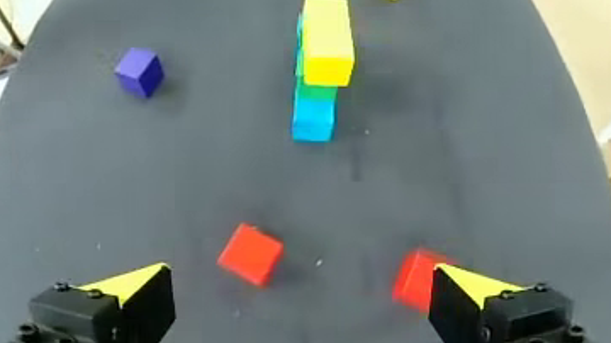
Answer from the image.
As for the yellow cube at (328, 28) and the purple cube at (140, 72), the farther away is the purple cube.
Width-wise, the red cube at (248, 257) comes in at 3 centimetres.
